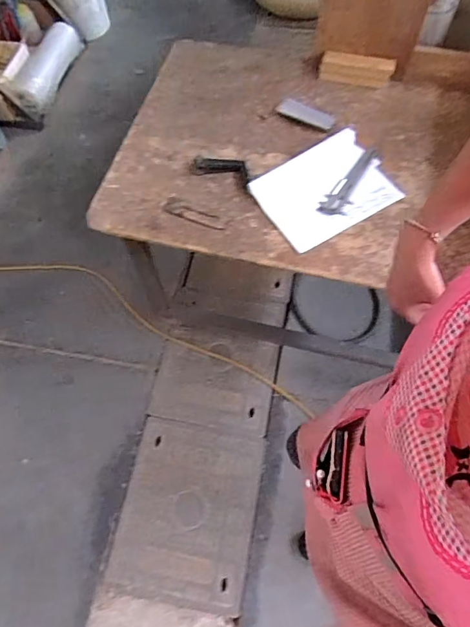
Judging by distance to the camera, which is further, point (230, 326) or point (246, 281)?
point (246, 281)

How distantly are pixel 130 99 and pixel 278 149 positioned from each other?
127.3 cm

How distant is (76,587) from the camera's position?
128.8 cm

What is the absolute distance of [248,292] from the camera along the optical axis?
165.2cm

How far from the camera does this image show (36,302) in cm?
166.8

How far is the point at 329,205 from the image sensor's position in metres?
1.026

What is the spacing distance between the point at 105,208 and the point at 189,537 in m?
0.968

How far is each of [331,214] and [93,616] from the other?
1.261 m

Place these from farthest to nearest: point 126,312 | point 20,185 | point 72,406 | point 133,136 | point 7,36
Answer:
1. point 7,36
2. point 20,185
3. point 126,312
4. point 72,406
5. point 133,136

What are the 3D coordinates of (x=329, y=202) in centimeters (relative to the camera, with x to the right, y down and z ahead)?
(21.9, -25.7, 102.9)

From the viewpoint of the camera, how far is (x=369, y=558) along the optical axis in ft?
1.633

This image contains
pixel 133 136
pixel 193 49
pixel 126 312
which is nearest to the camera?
pixel 133 136

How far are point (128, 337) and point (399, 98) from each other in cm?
111.9

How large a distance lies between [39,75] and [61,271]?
0.964m

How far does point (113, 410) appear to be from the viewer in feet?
4.810

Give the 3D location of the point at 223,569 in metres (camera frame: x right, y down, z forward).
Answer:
(-0.032, 0.736, 1.275)

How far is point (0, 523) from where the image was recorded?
135.2 cm

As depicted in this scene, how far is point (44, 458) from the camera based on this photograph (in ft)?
4.624

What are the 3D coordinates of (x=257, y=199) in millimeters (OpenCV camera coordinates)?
(51, -263, 1022)

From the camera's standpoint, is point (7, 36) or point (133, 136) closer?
point (133, 136)

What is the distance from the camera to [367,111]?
117.1cm

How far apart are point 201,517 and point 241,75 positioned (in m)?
1.301

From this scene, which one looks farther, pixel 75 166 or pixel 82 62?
pixel 82 62
